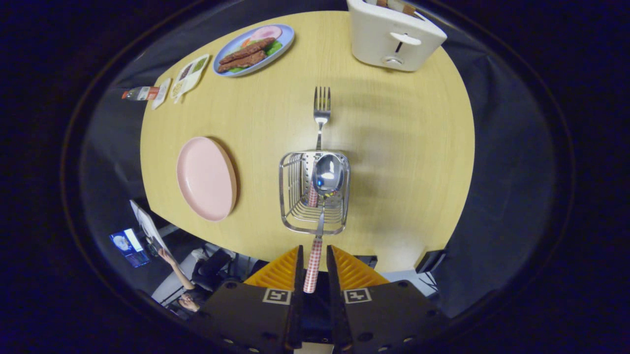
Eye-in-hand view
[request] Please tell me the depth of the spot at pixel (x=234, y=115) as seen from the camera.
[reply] 265 mm
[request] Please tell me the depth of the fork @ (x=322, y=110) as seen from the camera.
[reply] 193 mm
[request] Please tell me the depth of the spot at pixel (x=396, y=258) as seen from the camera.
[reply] 285 mm
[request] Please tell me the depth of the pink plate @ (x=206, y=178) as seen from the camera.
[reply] 302 mm
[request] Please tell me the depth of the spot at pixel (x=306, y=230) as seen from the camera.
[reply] 184 mm
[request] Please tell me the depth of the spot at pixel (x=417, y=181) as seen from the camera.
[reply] 244 mm
